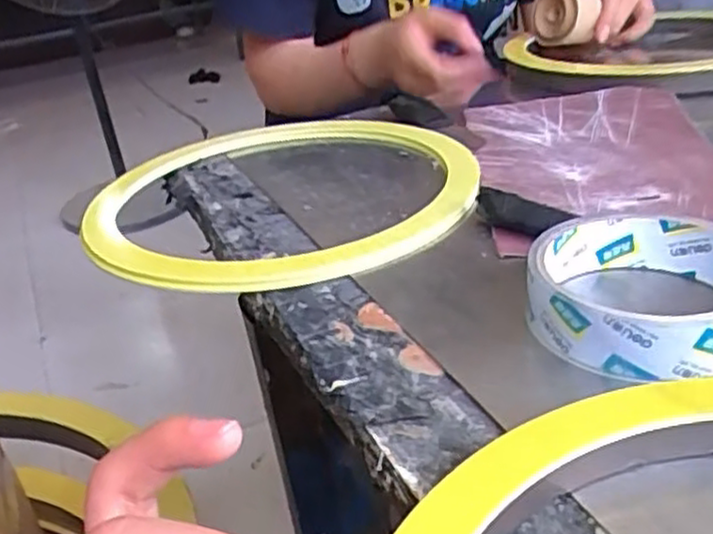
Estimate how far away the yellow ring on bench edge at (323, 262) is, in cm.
42.9
